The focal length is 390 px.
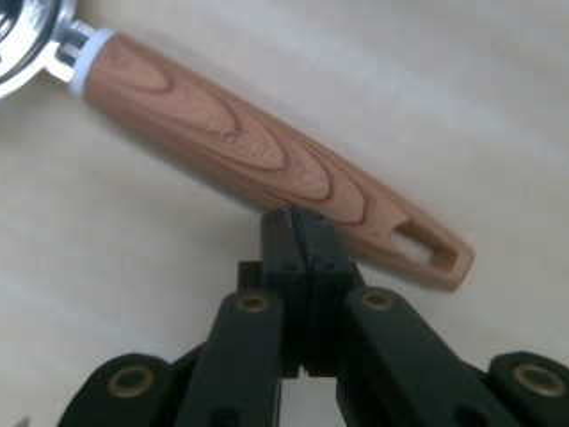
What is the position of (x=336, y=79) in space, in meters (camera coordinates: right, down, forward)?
(0.017, -0.043, 0.126)

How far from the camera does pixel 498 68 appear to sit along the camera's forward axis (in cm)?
13.0

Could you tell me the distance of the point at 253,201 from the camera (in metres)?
0.132

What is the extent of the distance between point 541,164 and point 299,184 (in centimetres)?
8.3

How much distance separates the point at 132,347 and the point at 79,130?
0.079 metres

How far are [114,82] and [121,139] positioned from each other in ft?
0.059

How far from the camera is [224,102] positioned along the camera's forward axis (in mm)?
123

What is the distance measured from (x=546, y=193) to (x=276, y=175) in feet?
0.305

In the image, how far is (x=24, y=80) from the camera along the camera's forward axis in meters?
0.116

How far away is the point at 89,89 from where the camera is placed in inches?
4.67

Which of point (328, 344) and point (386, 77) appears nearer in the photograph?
point (328, 344)

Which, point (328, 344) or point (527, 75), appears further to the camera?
point (527, 75)

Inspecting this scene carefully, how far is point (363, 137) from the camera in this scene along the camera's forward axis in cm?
13.0

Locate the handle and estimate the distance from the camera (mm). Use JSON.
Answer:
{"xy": [253, 148], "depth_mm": 125}

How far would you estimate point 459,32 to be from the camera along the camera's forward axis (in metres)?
0.127

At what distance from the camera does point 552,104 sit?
13.3cm

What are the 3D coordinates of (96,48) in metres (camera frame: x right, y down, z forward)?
(-0.059, -0.052, 0.116)
